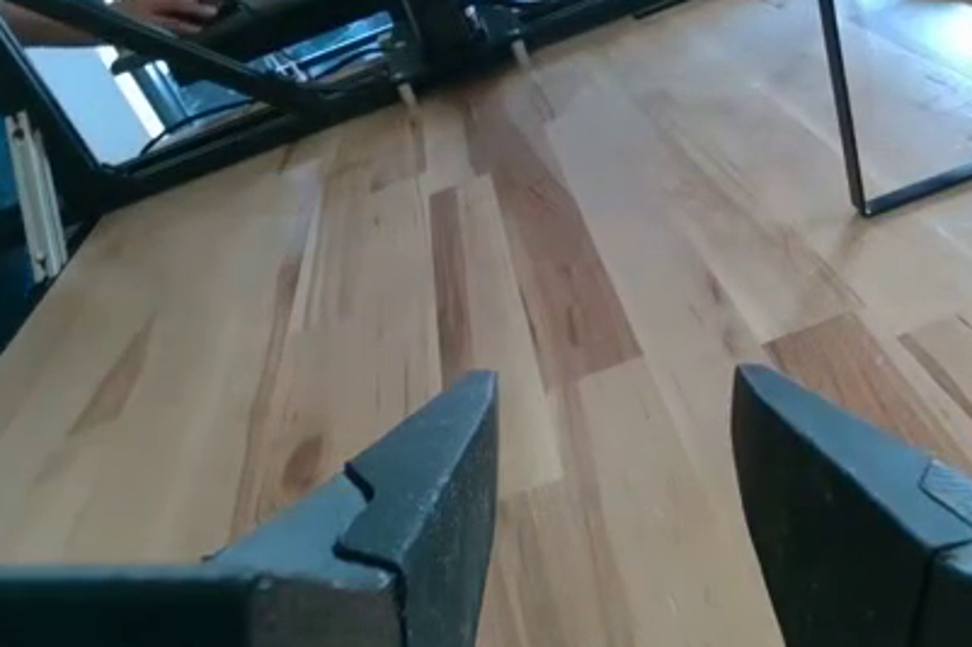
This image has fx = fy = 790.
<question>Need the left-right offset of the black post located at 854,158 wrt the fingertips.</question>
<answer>About 5.0 in to the right, I think.</answer>
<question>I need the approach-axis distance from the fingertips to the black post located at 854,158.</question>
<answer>The black post located at 854,158: 9.6 in.</answer>
